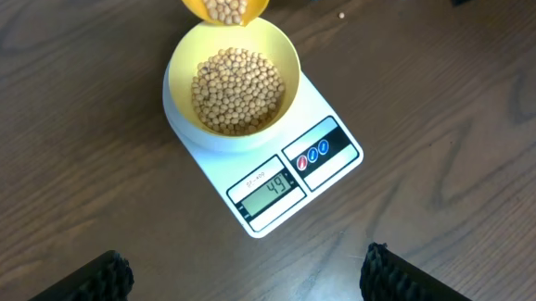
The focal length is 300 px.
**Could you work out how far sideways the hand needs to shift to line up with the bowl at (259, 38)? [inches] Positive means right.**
+0.5

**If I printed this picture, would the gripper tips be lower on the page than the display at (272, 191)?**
yes

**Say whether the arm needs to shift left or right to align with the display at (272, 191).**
right

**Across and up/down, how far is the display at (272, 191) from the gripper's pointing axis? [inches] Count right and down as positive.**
+1.1, +3.8

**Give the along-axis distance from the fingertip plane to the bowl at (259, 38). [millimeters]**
249

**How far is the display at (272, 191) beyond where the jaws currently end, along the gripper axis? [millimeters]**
199

